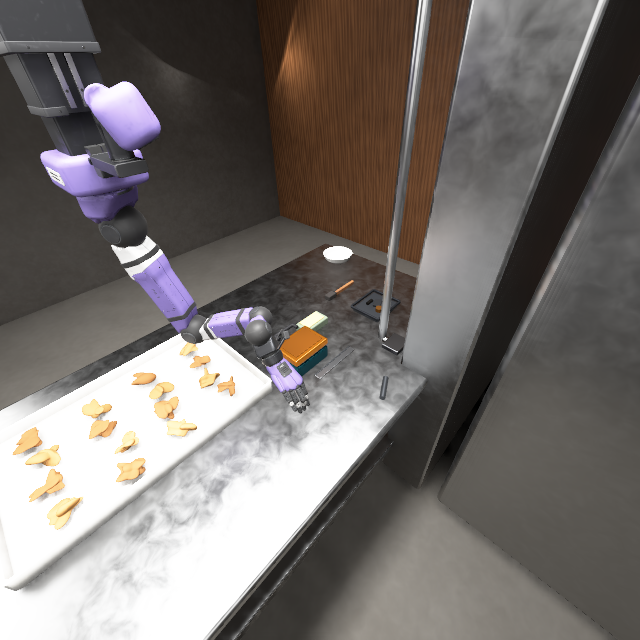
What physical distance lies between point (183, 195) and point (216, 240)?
711 mm

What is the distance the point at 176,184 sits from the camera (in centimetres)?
357.7

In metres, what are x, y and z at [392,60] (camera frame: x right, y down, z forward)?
(0.636, -2.277, 2.764)

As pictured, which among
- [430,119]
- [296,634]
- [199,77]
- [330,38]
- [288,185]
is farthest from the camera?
[288,185]

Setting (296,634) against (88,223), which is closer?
(296,634)

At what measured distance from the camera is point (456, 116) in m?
0.736

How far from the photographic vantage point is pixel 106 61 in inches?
107.71

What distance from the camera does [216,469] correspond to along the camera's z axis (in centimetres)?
97.6

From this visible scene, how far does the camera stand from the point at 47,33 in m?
0.571

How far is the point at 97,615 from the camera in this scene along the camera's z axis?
723 millimetres

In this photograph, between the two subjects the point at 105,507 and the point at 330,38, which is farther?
the point at 330,38

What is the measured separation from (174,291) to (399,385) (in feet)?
2.807

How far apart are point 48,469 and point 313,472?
0.828 meters

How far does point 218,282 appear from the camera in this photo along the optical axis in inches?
134.81

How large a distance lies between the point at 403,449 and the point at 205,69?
4053 millimetres

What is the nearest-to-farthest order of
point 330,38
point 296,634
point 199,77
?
point 296,634 < point 330,38 < point 199,77

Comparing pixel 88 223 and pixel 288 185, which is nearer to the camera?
pixel 88 223

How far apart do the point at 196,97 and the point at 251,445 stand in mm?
3790

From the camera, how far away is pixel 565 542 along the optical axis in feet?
3.877

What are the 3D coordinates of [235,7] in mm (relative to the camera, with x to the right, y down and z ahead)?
(-880, -3253, 3279)

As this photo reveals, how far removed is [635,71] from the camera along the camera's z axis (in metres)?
1.089

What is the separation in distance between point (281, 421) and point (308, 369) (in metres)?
0.240

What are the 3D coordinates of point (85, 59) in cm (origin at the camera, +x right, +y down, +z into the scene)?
(-46.7, -51.9, 62.8)
